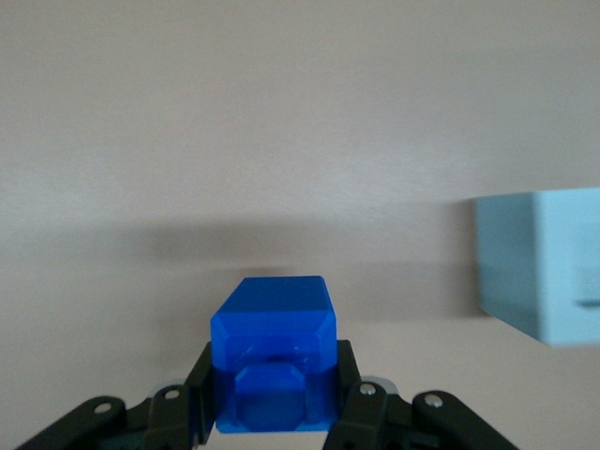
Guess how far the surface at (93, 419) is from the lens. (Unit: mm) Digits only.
96
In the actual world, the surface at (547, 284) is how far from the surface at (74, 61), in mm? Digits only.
379
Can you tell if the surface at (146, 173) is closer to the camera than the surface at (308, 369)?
no
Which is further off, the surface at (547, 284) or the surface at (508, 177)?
surface at (508, 177)
